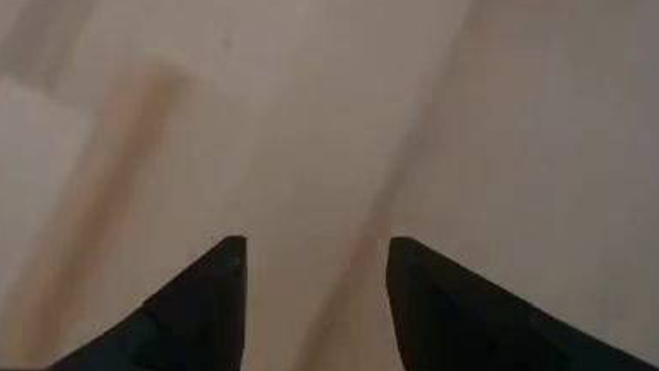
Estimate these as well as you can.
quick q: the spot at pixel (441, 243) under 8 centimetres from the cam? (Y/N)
N.
